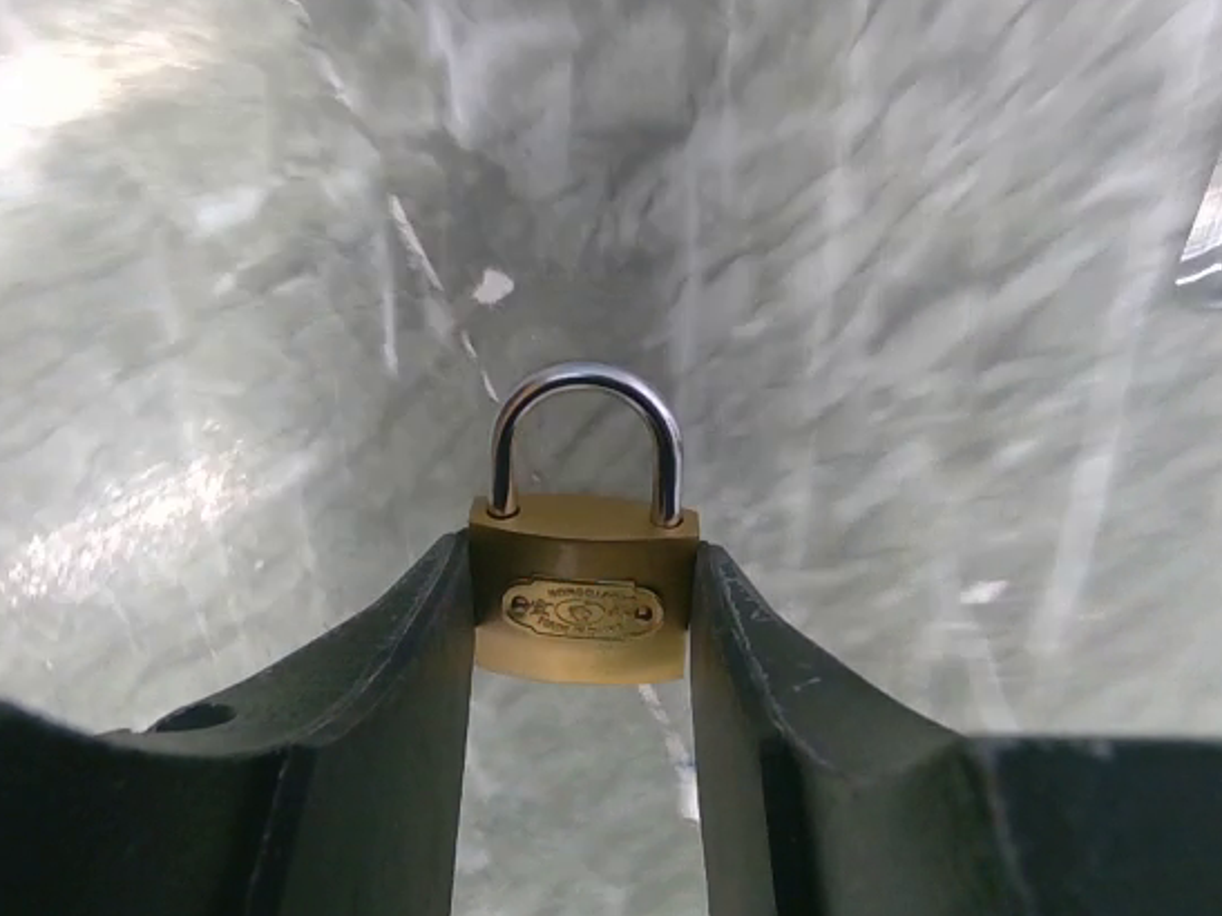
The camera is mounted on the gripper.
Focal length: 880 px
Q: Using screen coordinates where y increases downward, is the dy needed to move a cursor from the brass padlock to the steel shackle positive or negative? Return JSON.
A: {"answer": "negative"}
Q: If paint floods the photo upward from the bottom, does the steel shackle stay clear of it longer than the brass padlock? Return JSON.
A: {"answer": "yes"}
